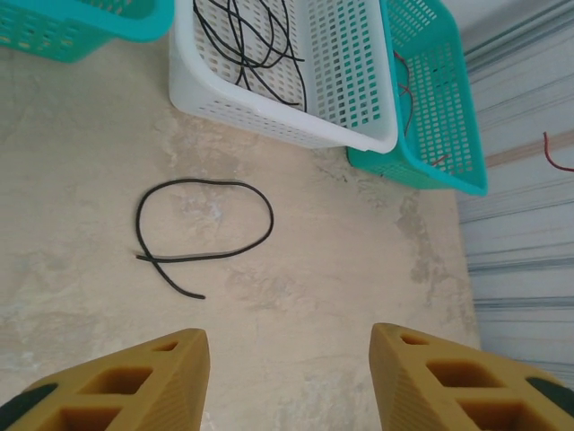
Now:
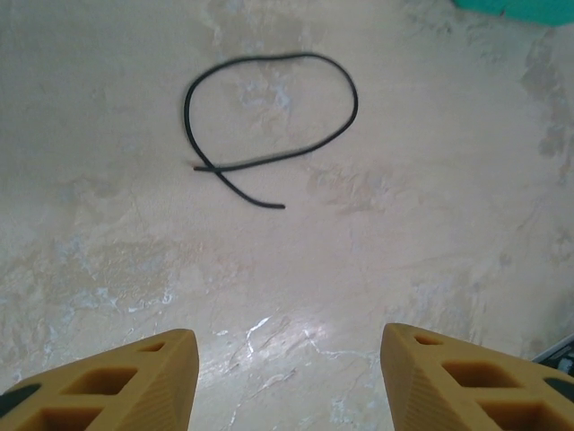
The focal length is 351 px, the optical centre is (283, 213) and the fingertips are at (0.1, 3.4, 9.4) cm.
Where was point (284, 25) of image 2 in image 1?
[225, 160]
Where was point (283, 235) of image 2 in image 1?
[200, 322]
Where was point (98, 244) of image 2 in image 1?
[36, 311]
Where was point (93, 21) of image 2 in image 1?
[82, 136]
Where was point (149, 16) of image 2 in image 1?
[125, 139]
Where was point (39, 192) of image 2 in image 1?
out of view
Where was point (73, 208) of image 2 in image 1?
[24, 276]
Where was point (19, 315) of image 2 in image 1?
out of view
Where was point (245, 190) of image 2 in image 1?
[175, 280]
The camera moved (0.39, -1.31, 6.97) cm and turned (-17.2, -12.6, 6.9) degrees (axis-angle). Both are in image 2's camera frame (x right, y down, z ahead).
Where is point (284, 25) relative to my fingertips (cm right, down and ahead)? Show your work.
Same point in image 1: (225, 160)
Lens distortion: small, but there's too little parallax to triangulate reliably
Estimated depth: about 26.7 cm
Right of the camera = (x - centre x) * depth / focal length = (284 - 283) * 26.7 / 351 = 0.1 cm
Down from the camera = (y - centre y) * depth / focal length = (25 - 213) * 26.7 / 351 = -14.3 cm
From the fingertips = (right, down, depth) - fingertips = (0.1, -14.3, 26.7) - (0.1, 3.4, 9.4) = (0.0, -17.7, 17.3) cm
Between the fingers? no
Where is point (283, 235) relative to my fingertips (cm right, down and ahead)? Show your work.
Same point in image 1: (200, 322)
Lens distortion: small
With the camera's turn undone = (200, 322) rotated by (17.2, 12.6, -6.9) degrees = (288, 216)
Disparity in y = 216 - 235 = -19 px
Pixels from centre = 216 - 213 = 3 px
Depth = (focal length * move down - pixels from centre * move ahead) / disparity = (351 * (-1.31) - 3 * 6.97) / (-19) = (-459.81 - 20.91) / (-19) = -480.72 / (-19) = 25.3 cm
Right of the camera = (x - centre x) * depth / focal length = (283 - 283) * 25.3 / 351 = 0.0 cm
Down from the camera = (y - centre y) * depth / focal length = (235 - 213) * 25.3 / 351 = 1.6 cm
From the fingertips = (right, down, depth) - fingertips = (0.0, 1.6, 25.3) - (0.1, 3.4, 9.4) = (-0.1, -1.8, 15.9) cm
Between the fingers? no
